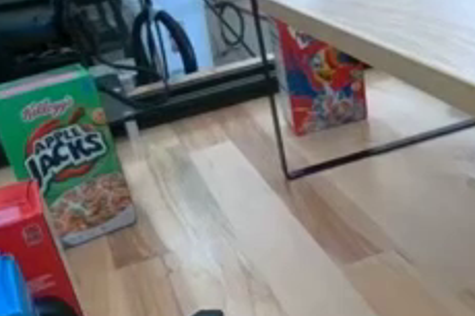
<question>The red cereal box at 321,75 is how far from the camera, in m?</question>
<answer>Around 0.615 m.</answer>
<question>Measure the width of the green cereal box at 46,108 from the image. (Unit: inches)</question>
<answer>My estimate is 2.8 in.</answer>
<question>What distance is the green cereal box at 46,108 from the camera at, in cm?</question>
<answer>Looks like 46.4 cm.</answer>
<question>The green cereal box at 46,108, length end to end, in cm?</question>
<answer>I'd say 12.3 cm.</answer>
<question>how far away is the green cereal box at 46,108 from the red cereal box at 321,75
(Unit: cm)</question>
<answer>Close to 25.5 cm.</answer>
